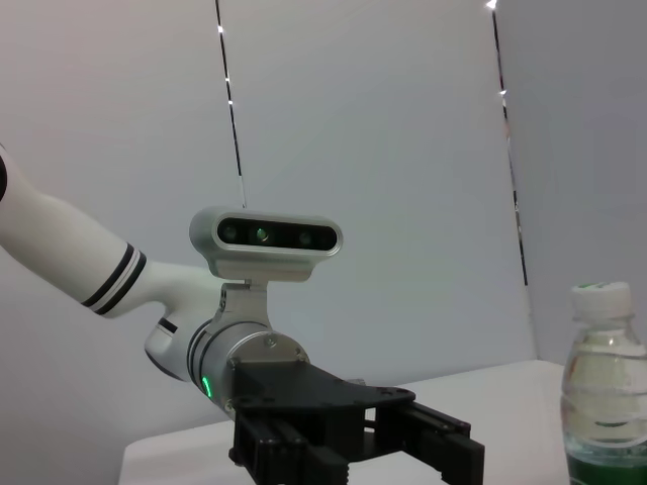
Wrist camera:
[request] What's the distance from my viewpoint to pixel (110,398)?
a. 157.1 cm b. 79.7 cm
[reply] b. 79.7 cm
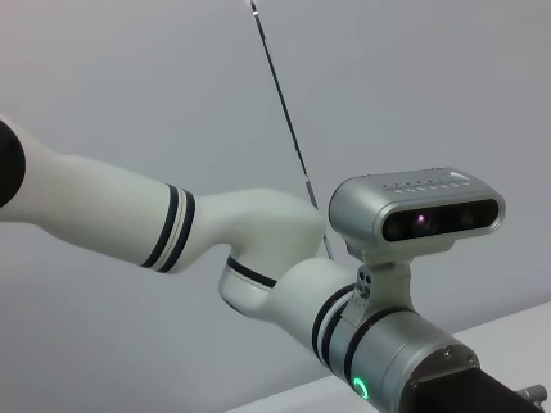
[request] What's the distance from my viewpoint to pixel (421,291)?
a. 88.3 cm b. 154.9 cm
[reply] a. 88.3 cm
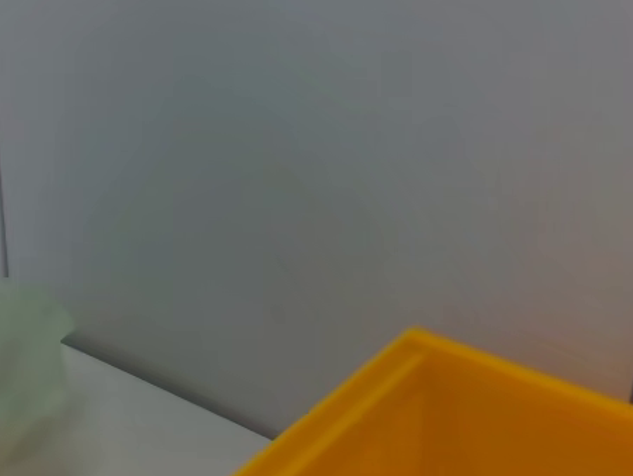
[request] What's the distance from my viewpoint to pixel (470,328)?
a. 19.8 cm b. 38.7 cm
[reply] b. 38.7 cm
